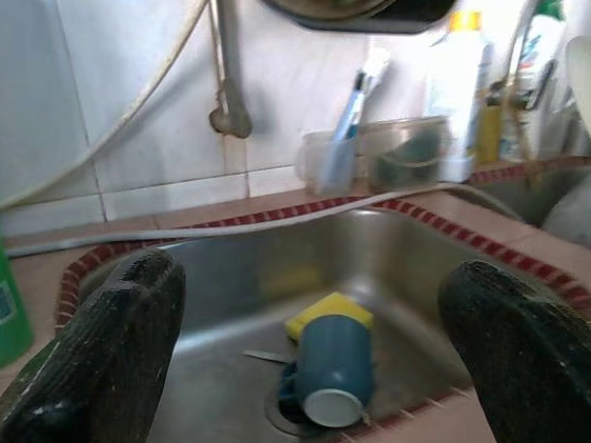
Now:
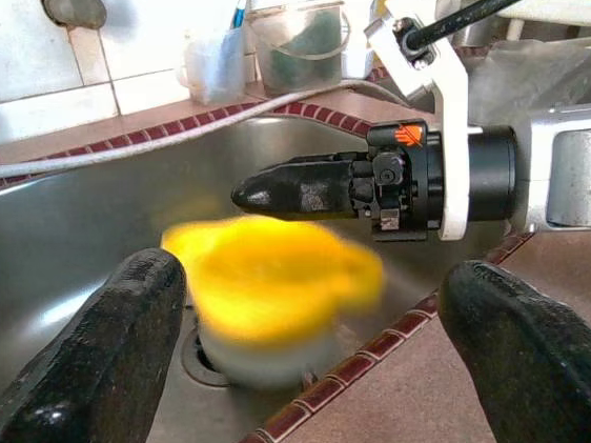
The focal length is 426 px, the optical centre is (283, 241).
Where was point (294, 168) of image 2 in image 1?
moved
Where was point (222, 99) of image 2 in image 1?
[331, 192]
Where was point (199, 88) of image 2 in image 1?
[313, 182]
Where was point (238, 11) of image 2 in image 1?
[351, 126]
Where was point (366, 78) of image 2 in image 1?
[464, 182]
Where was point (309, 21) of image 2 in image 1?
[412, 135]
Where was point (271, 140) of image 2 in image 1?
[368, 229]
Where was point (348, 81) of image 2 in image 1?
[445, 184]
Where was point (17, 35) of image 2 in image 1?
[188, 138]
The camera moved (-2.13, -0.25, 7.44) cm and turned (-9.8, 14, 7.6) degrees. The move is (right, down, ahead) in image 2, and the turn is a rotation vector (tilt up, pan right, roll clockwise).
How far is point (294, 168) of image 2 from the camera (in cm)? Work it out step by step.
In image 1: it moved, so can't triangulate
Depth: about 21.5 cm
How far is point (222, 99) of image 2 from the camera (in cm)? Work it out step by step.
In image 1: (331, 192)
Lens distortion: small
Corrected for the turn = (331, 192) rotated by (9.8, -14, -7.6) degrees = (214, 116)
Parallax in y = 116 - 99 = 17 px
Pixels from centre = 116 - 241 = -125 px
Depth = (focal length * move down - pixels from centre * move ahead) / parallax = (426 * (-0.25) - (-125) * 7.44) / 17 = (-106.5 - (-930)) / 17 = 823.5 / 17 = 48.4 cm
